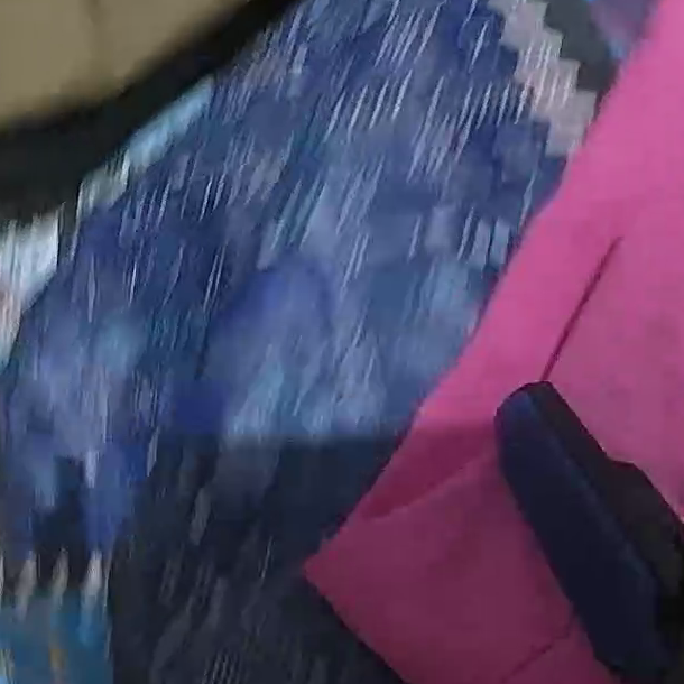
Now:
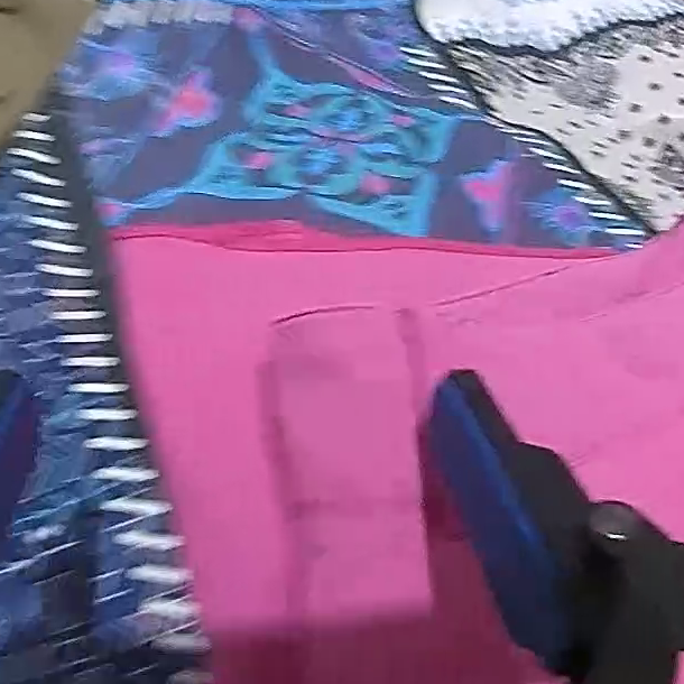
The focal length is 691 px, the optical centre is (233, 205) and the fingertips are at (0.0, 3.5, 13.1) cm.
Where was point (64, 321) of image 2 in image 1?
[538, 93]
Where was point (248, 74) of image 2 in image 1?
out of view
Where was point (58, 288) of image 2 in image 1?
[529, 48]
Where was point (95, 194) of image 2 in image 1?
out of view
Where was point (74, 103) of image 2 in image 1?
out of view
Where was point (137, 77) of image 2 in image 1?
out of view
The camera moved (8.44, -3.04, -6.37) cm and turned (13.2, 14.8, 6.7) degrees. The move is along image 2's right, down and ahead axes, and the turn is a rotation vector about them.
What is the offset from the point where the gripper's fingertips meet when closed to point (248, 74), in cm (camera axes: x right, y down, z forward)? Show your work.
In image 1: out of view, so can't triangulate
Depth by eye ≈ 30.1 cm
Right of the camera = (x - centre x) × depth / focal length = (248 - 233) × 30.1 / 691 = 0.7 cm
Down from the camera = (y - centre y) × depth / focal length = (74 - 205) × 30.1 / 691 = -5.7 cm
From the fingertips = (right, down, depth) - fingertips = (0.7, -5.7, 30.1) - (0.0, 3.5, 13.1) = (0.7, -9.2, 17.0) cm
If I closed now, would that point be between the fingertips? no
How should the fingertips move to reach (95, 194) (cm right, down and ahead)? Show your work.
In image 1: out of view, so can't triangulate
Depth by eye ≈ 25.1 cm
Right of the camera = (x - centre x) × depth / focal length = (95 - 233) × 25.1 / 691 = -5.0 cm
Down from the camera = (y - centre y) × depth / focal length = (194 - 205) × 25.1 / 691 = -0.4 cm
From the fingertips = (right, down, depth) - fingertips = (-5.0, -0.4, 25.1) - (0.0, 3.5, 13.1) = (-5.0, -3.9, 12.0) cm
If I closed now, would that point be between the fingertips? no
